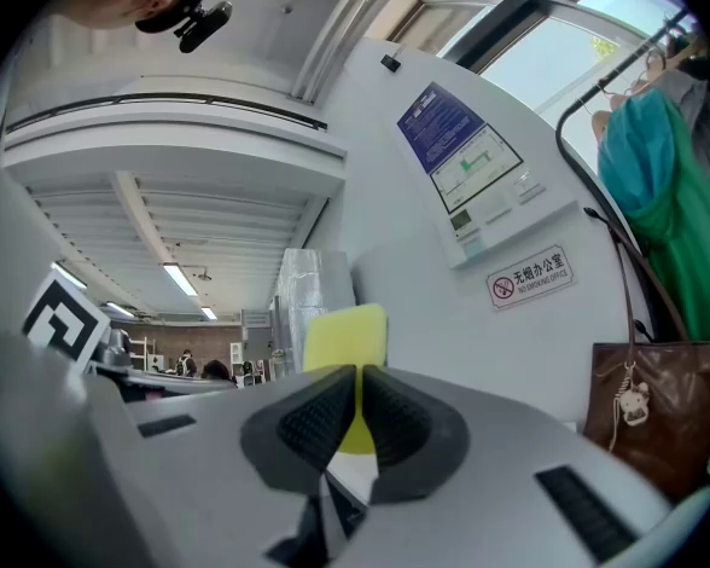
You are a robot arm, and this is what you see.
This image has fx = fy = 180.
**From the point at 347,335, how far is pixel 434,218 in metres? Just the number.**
0.671

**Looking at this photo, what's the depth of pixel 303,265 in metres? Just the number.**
0.962

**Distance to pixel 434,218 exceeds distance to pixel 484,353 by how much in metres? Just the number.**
0.146

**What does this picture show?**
It shows a wide-angle view of a gripper holding a yellow object in an office or workshop with white walls.

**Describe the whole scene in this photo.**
A gripper with two dark fingers holds a yellow object in a bright indoor space with white walls and a high ceiling. On the right, a brown bag and some teal and green fabric hang from a dark rack near a window. In the background on the left are ceiling lights, a brown wall and a couple of people.

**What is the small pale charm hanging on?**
The charm is hanging on the brown bag.

